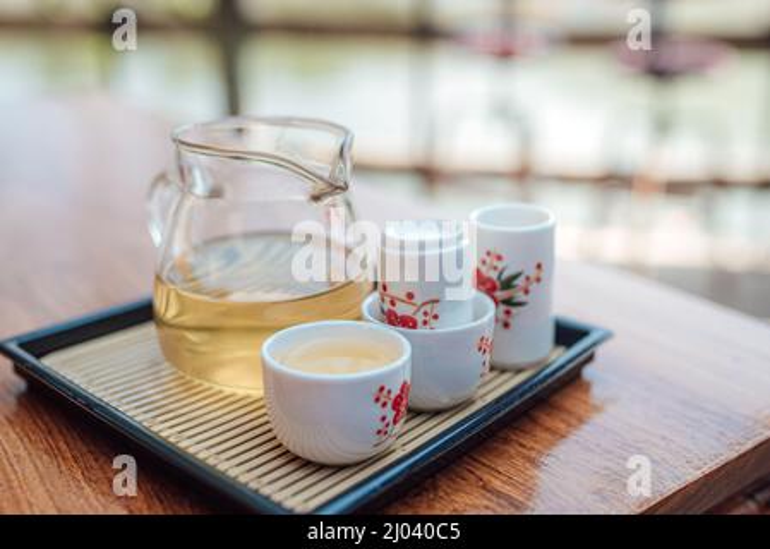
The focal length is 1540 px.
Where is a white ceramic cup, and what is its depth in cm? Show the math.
Position in the image: (517, 278)
Opposite edges: (510, 205), (525, 366)
Size in pixels = √((525 − 510)² + (366 − 205)²) = 162 px
Physical size ≈ 6.8 cm
Depth = focal length × physical size ÷ size in pixels = 1540 × 6.8 ÷ 162 = 64.6 cm
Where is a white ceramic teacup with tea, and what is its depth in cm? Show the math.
Position in the image: (336, 388)
Opposite edges: (264, 393), (409, 385)
Size in pixels = √((409 − 264)² + (393 − 385)²) = 145 px
Physical size ≈ 5.3 cm
Depth = focal length × physical size ÷ size in pixels = 1540 × 5.3 ÷ 145 = 56.3 cm
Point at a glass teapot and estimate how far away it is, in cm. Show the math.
Position in the image: (251, 241)
Opposite edges: (203, 378), (288, 120)
Size in pixels = √((288 − 203)² + (378 − 120)²) = 272 px
Physical size ≈ 11.5 cm
Depth = focal length × physical size ÷ size in pixels = 1540 × 11.5 ÷ 272 = 65.1 cm
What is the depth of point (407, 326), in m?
0.608
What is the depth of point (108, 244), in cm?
83.4
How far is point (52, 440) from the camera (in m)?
0.615
